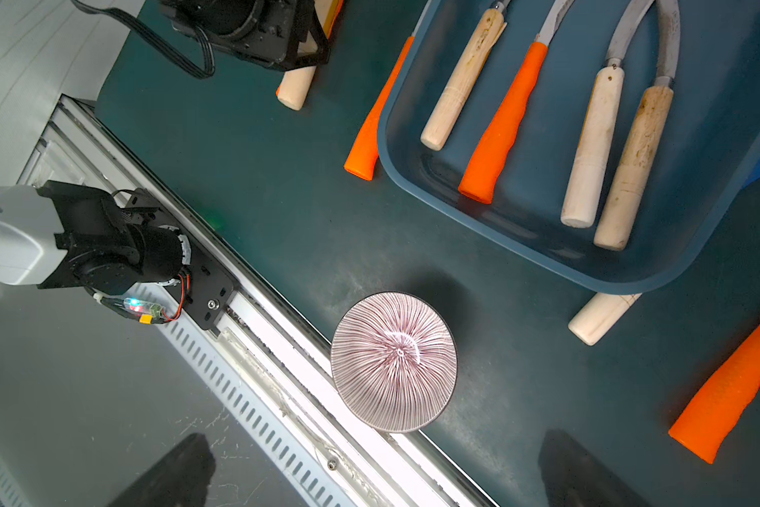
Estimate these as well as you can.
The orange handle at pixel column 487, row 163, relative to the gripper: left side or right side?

Should be right.

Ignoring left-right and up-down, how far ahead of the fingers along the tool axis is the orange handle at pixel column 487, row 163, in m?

Still 0.251 m.

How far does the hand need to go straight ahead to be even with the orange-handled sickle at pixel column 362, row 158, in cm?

29.4 cm or so.

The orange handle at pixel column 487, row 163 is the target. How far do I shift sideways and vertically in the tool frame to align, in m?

Shift 0.107 m right and 0.026 m up.

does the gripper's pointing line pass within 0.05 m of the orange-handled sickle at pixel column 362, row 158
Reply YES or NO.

YES

